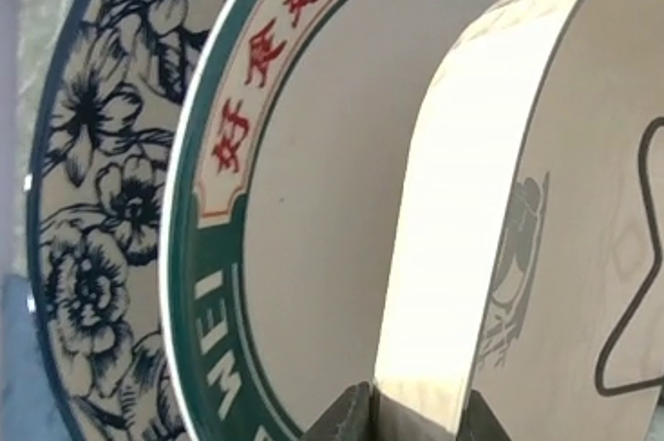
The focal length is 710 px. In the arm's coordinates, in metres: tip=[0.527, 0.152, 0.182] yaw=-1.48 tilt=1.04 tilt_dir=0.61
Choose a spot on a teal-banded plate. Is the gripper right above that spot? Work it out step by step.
Teal-banded plate: pixel (339, 24)
Going straight down, the gripper lands at: (578, 378)
Offset right in the image ≈ -0.022 m
Offset up in the image ≈ 0.084 m
Image right, in the arm's axes = (cos(yaw), sin(yaw)) = (cos(-1.48), sin(-1.48)) = (0.091, -0.996)
Image up, in the arm's axes = (-sin(yaw), cos(yaw)) = (0.996, 0.091)
Move = offset right × image right + offset up × image up = -0.022 × (0.091, -0.996) + 0.084 × (0.996, 0.091) = (0.082, 0.030) m
New position = tip + move = (0.527, 0.152) + (0.082, 0.030) = (0.609, 0.182) m
Length of the move = √(0.082² + 0.030²) = 0.087 m
Lined up (within 0.02 m)? 0.087 ≥ 0.02, so no
